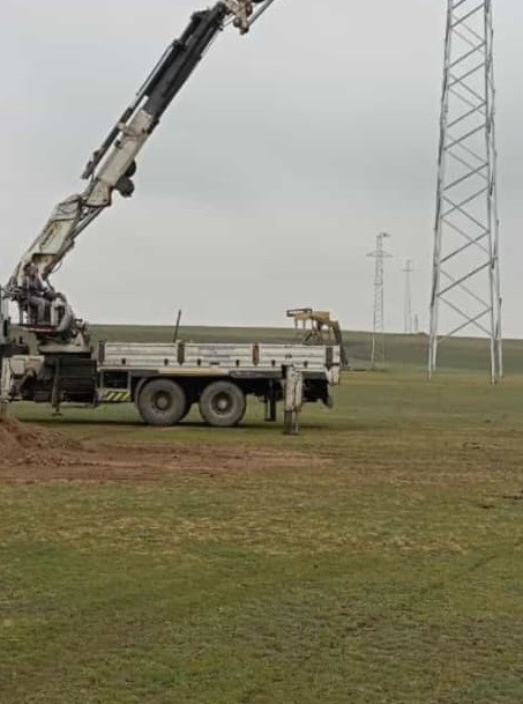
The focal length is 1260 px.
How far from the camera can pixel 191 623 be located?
8562mm

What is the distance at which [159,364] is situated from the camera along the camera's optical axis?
25722mm

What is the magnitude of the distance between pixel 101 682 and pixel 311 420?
71.5ft

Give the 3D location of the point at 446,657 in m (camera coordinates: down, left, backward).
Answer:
(1.86, -1.13, -7.99)

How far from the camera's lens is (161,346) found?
25.8m

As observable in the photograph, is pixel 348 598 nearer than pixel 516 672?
No

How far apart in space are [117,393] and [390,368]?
165 feet

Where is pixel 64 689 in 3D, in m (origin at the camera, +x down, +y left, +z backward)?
(1.82, 1.07, -7.05)

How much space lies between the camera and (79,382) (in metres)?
25.7

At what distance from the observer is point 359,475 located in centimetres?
1703

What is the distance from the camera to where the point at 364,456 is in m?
19.9

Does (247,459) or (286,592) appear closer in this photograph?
(286,592)

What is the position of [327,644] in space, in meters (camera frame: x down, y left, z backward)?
(1.82, -0.41, -8.16)

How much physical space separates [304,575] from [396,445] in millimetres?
11733

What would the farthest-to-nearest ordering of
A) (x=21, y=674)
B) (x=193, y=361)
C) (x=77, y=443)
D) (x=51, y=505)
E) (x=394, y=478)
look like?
(x=193, y=361) > (x=77, y=443) > (x=394, y=478) > (x=51, y=505) > (x=21, y=674)

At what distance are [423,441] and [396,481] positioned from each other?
6.35 meters

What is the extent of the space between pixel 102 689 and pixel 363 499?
7732 millimetres

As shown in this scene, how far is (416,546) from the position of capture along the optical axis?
1168 centimetres

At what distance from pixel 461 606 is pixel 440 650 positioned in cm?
125

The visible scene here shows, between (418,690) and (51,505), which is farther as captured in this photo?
(51,505)

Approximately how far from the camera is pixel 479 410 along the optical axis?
3204 cm

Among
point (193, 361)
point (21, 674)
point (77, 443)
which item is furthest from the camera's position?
point (193, 361)

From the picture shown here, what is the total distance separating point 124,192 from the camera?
26311 millimetres
